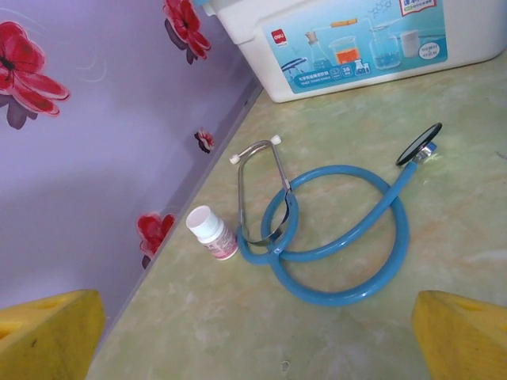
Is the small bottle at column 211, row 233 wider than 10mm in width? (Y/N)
Y
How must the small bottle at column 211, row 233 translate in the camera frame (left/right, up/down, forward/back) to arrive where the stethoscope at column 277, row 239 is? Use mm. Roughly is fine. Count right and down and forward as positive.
(+57, +5, -4)
